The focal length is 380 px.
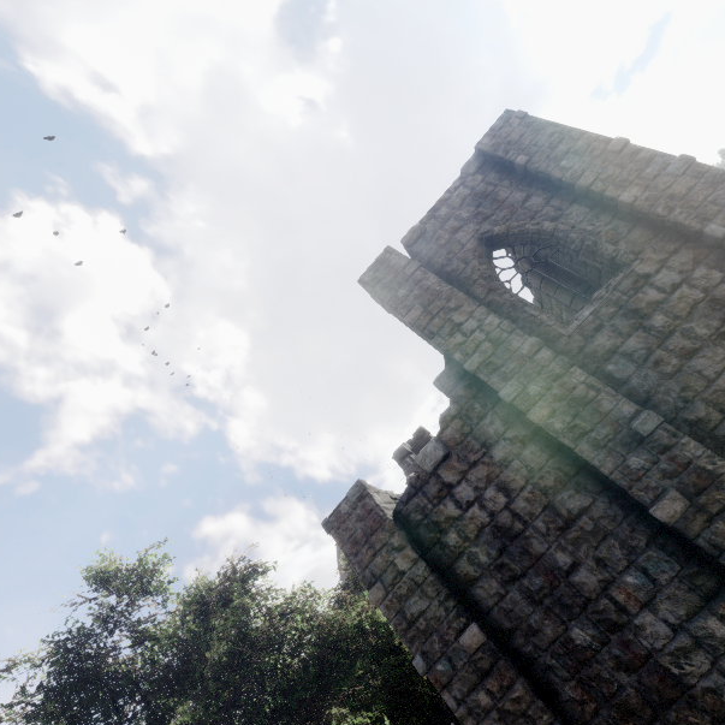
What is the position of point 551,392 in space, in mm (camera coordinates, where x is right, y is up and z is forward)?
(3620, -572, 7238)

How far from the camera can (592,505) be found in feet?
21.9

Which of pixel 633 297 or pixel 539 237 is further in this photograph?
pixel 539 237

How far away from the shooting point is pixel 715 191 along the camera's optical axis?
7120mm

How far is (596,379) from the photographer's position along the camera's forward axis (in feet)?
22.9

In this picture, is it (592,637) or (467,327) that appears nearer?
(592,637)

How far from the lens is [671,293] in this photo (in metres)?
7.16

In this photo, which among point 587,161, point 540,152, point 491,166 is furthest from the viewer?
point 491,166

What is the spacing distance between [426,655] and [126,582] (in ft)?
26.2

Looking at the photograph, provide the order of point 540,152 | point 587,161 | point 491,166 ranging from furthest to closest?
1. point 491,166
2. point 540,152
3. point 587,161

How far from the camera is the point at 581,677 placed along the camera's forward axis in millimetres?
6046

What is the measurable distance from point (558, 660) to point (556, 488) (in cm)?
271

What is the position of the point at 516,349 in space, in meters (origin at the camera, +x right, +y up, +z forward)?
(3.19, 0.27, 7.84)

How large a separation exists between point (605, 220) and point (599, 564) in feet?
22.5

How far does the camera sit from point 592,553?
21.2ft

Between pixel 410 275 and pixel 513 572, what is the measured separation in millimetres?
6810

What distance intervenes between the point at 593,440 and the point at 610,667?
11.5ft

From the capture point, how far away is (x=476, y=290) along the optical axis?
9.09 metres

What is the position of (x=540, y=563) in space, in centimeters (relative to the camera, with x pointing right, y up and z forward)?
(319, -357, 676)

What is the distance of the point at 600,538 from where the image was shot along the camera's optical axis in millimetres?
6474

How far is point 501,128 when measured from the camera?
9.95 metres

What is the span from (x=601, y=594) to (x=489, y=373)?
4.18m
